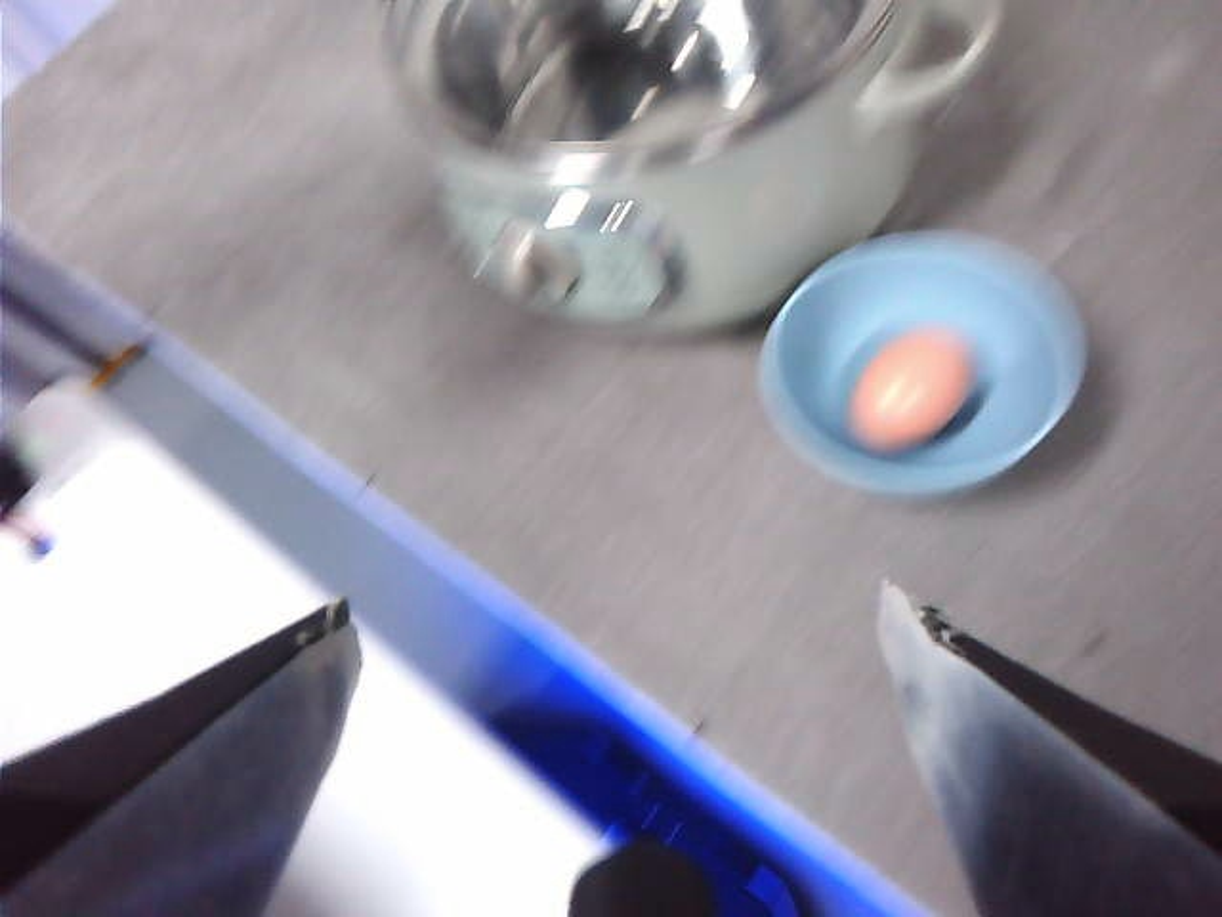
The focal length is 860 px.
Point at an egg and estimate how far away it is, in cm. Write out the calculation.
Position in the image: (909, 390)
Edge pixels: (863, 443), (959, 337)
Apparent size = √((959 − 863)² + (443 − 337)²) = 143 px
Actual size ≈ 6.0 cm
Depth = focal length × actual size / apparent size = 860 × 6.0 / 143 = 36.1 cm
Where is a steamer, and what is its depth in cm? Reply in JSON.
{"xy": [766, 191], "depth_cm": 35.0}
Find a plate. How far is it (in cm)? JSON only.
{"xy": [1014, 316], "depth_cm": 36.9}
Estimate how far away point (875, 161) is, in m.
0.38
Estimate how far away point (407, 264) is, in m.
0.52
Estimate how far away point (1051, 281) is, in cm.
41.4
